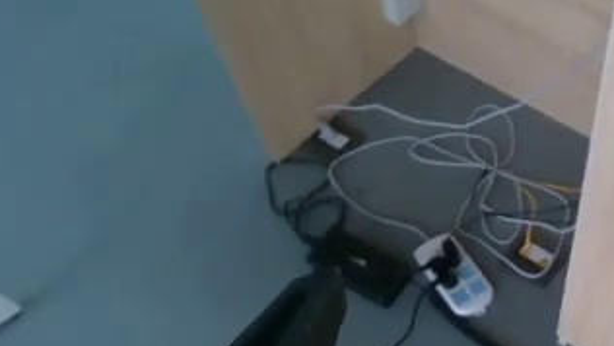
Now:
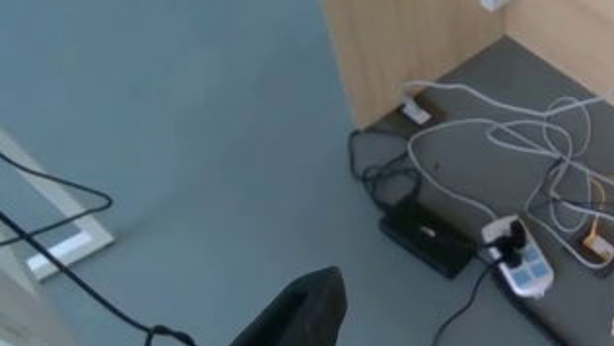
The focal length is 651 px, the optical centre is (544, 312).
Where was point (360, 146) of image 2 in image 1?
[278, 179]
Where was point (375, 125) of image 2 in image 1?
[292, 155]
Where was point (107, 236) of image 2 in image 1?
[13, 306]
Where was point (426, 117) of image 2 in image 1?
[344, 141]
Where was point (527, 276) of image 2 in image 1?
[466, 295]
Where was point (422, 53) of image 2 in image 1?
[331, 76]
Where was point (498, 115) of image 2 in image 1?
[418, 131]
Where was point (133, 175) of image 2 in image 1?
[36, 238]
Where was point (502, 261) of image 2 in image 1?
[438, 282]
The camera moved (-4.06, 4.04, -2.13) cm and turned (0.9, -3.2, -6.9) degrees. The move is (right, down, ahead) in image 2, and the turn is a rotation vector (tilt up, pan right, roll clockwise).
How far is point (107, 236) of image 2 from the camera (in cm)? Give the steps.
In image 1: (13, 306)
Lens distortion: small
With the camera's turn undone = (13, 306) rotated by (-0.9, 3.2, 6.9) degrees = (75, 257)
Disparity in x = 75 - 107 = -32 px
Pixels from centre = 75 - 544 = -469 px
Depth = (focal length * move right - pixels from centre * move ahead) / disparity = (651 * (-4.06) - (-469) * (-2.13)) / (-32) = (-2643.06 - 998.97) / (-32) = -3642.03 / (-32) = 113.8 cm
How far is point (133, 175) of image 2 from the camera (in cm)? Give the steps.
In image 1: (36, 238)
Lens distortion: small
With the camera's turn undone = (36, 238) rotated by (-0.9, 3.2, 6.9) degrees = (104, 195)
Disparity in x = 104 - 133 = -29 px
Pixels from centre = 104 - 544 = -440 px
Depth = (focal length * move right - pixels from centre * move ahead) / disparity = (651 * (-4.06) - (-440) * (-2.13)) / (-29) = (-2643.06 - 937.2) / (-29) = -3580.26 / (-29) = 123.5 cm
